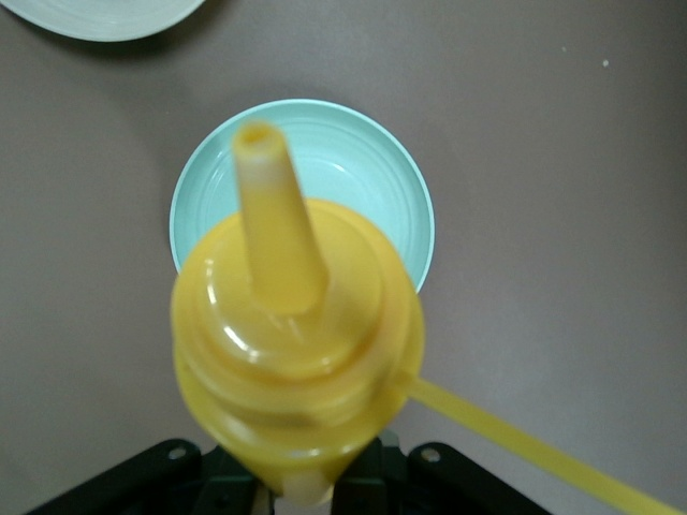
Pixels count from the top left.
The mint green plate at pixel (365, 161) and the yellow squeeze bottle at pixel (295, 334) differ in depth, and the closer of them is the yellow squeeze bottle.
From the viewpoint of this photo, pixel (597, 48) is 0.316 metres away.
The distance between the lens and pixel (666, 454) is 0.417 metres.
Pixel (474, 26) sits 0.307 metres from the camera.
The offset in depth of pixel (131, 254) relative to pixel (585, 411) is -0.064 metres.
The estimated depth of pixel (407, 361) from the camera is 0.111 metres.
